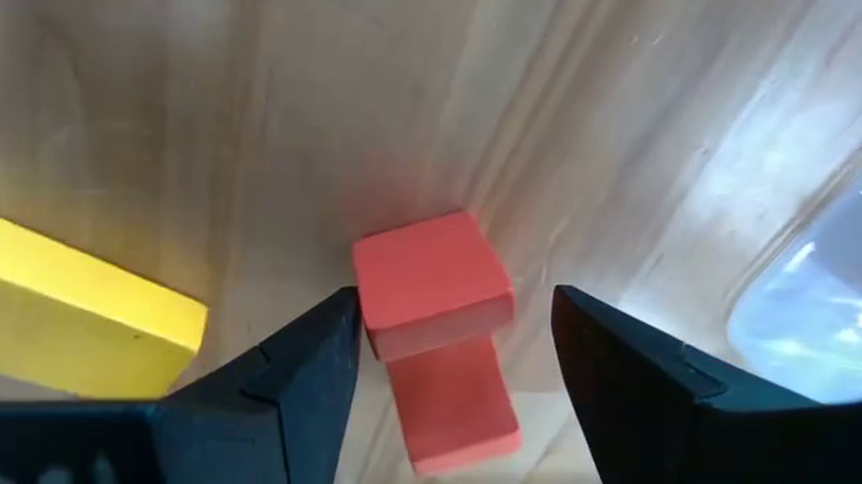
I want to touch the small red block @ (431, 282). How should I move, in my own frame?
0.007m to the left, then 0.010m up, then 0.008m back
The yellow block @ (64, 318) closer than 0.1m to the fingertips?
Yes
